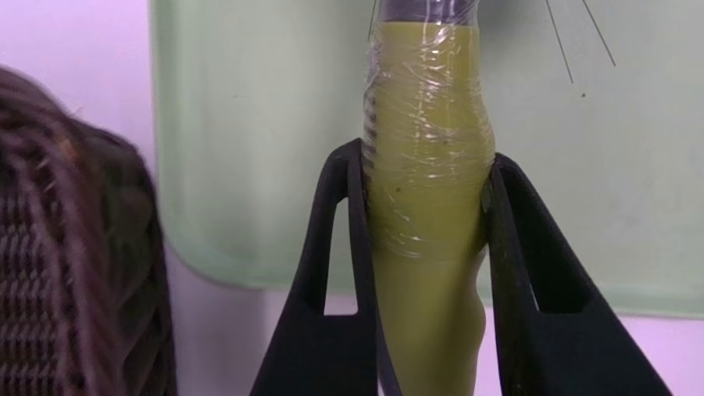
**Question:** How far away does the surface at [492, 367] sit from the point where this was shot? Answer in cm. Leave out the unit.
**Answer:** 23

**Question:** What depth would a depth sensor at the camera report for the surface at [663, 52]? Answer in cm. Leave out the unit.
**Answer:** 19

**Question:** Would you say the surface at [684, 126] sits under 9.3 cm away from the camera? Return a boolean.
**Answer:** False

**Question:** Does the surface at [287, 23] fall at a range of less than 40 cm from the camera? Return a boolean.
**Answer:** True

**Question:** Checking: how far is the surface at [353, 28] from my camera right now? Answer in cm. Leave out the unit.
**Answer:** 21

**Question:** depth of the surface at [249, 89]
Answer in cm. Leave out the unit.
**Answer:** 22

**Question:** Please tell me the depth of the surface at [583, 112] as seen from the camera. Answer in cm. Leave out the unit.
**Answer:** 20

